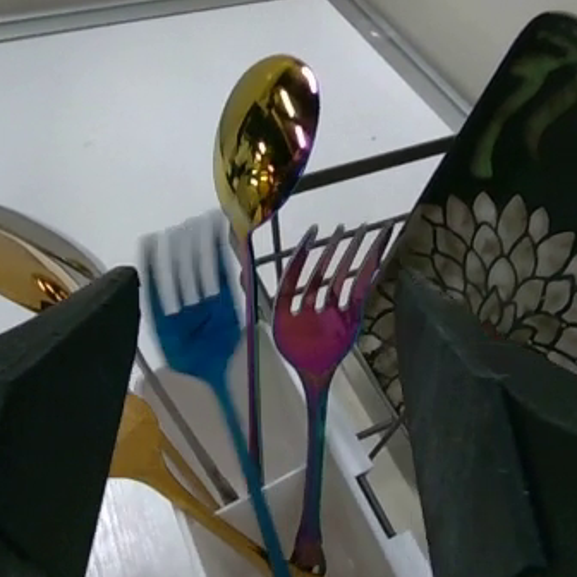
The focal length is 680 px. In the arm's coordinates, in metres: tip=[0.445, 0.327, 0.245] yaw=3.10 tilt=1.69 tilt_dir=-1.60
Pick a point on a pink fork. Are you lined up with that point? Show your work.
Pink fork: at (313, 309)
Going straight down, the gripper lands at: (231, 489)
Offset right in the image ~ 0.017 m
Offset up in the image ~ 0.022 m
Image right, in the arm's axes = (cos(yaw), sin(yaw)) = (cos(3.10), sin(3.10)) = (-0.999, 0.042)
Image up, in the arm's axes = (-sin(yaw), cos(yaw)) = (-0.042, -0.999)
Move = offset right * image right + offset up * image up = 0.017 * (-0.999, 0.042) + 0.022 * (-0.042, -0.999) = (-0.018, -0.021) m
Target = tip + move = (0.445, 0.327) + (-0.018, -0.021) = (0.427, 0.306) m
Distance to move = sqrt((-0.018)**2 + (-0.021)**2) = 0.028 m
Lined up (within 0.02 m)? 0.028 >= 0.02, so no
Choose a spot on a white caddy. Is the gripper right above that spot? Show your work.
White caddy: at (224, 564)
Going straight down, the gripper lands at: (231, 489)
Offset right in the image ~ -0.001 m
Offset up in the image ~ -0.024 m
Image right, in the arm's axes = (cos(yaw), sin(yaw)) = (cos(3.10), sin(3.10)) = (-0.999, 0.042)
Image up, in the arm's axes = (-sin(yaw), cos(yaw)) = (-0.042, -0.999)
Move = offset right * image right + offset up * image up = -0.001 * (-0.999, 0.042) + (-0.024) * (-0.042, -0.999) = (0.002, 0.024) m
Target = tip + move = (0.445, 0.327) + (0.002, 0.024) = (0.447, 0.351) m
Distance to move = sqrt(0.002**2 + 0.024**2) = 0.024 m
Lined up (within 0.02 m)? 0.024 >= 0.02, so no
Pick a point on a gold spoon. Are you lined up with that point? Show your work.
Gold spoon: at (267, 143)
Going straight down, the gripper lands at: (231, 489)
Offset right in the image ~ 0.001 m
Offset up in the image ~ 0.069 m
Image right, in the arm's axes = (cos(yaw), sin(yaw)) = (cos(3.10), sin(3.10)) = (-0.999, 0.042)
Image up, in the arm's axes = (-sin(yaw), cos(yaw)) = (-0.042, -0.999)
Move = offset right * image right + offset up * image up = 0.001 * (-0.999, 0.042) + 0.069 * (-0.042, -0.999) = (-0.004, -0.069) m
Target = tip + move = (0.445, 0.327) + (-0.004, -0.069) = (0.441, 0.258) m
Distance to move = sqrt((-0.004)**2 + (-0.069)**2) = 0.069 m
Lined up (within 0.02 m)? 0.069 >= 0.02, so no
